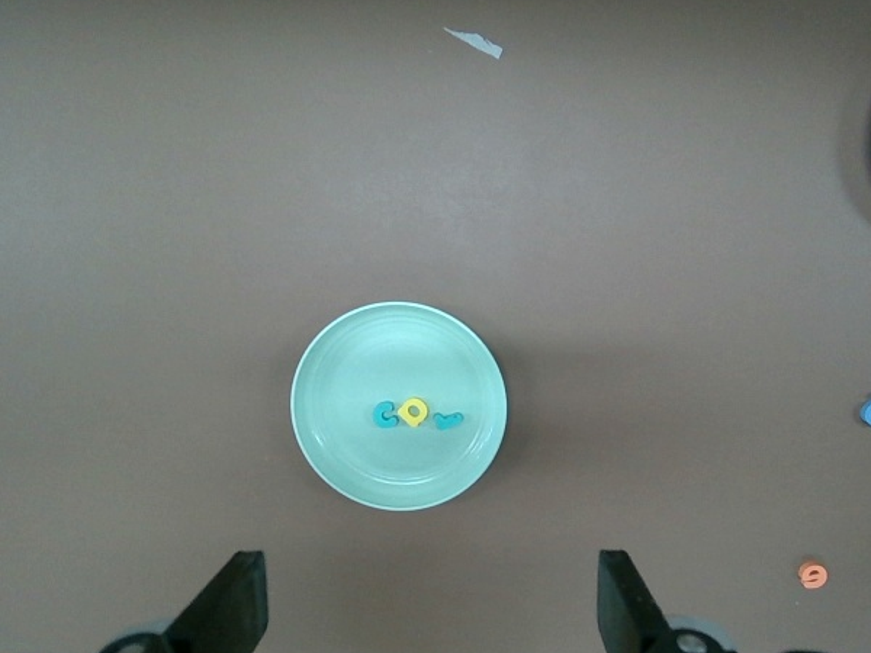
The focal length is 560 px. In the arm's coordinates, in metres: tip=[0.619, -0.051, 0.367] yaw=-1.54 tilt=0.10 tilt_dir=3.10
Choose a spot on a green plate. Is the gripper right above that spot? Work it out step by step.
Green plate: pixel (385, 351)
Spot straight below the gripper: (460, 345)
Offset right in the image ≈ -0.070 m
Offset up in the image ≈ -0.006 m
Image right, in the arm's axes = (cos(yaw), sin(yaw)) = (cos(-1.54), sin(-1.54)) = (0.031, -1.000)
Image up, in the arm's axes = (-sin(yaw), cos(yaw)) = (1.000, 0.031)
Move = offset right × image right + offset up × image up = -0.070 × (0.031, -1.000) + (-0.006) × (1.000, 0.031) = (-0.008, 0.070) m
Goal = tip + move = (0.619, -0.051) + (-0.008, 0.070) = (0.611, 0.019) m
Distance to move = √((-0.008)² + 0.070²) = 0.070 m
Lined up (within 0.02 m)? 0.070 ≥ 0.02, so no
